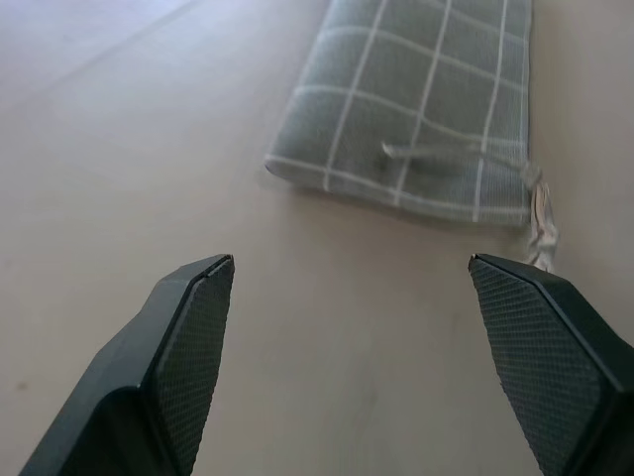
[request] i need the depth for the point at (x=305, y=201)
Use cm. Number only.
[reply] 17.9
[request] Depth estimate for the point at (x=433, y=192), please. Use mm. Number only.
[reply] 176
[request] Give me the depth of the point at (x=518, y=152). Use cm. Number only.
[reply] 19.1
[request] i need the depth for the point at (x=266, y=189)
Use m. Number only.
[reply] 0.182
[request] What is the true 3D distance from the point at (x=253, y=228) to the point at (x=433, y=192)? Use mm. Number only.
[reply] 82
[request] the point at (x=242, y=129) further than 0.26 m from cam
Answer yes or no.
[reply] No
